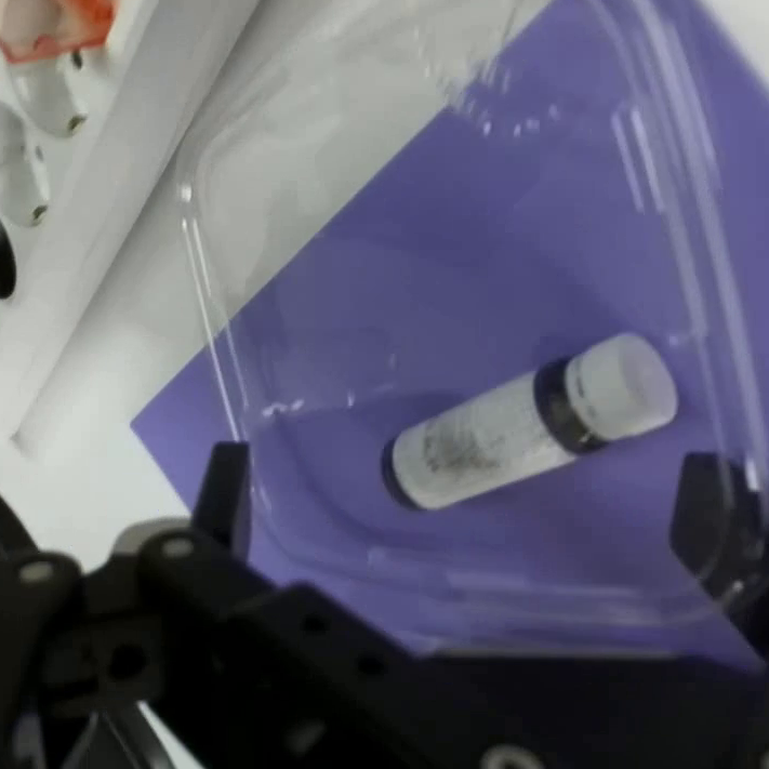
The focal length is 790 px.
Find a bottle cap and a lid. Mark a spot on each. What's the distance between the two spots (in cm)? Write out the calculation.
Bottle cap: pixel (620, 386), depth: about 17.3 cm
Lid: pixel (447, 194), depth: about 20.5 cm
Offset across the image: about 5.9 cm
Depth offset = 20.5 - 17.3 = 3.2 cm
Total distance = sqrt(offset across the image^2 + depth offset^2) = sqrt(5.9^2 + 3.2^2) = 6.7 cm
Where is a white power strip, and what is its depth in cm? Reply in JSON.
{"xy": [81, 121], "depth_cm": 22.9}
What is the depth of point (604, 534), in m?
0.21
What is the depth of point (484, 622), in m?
0.25
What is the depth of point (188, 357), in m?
0.30
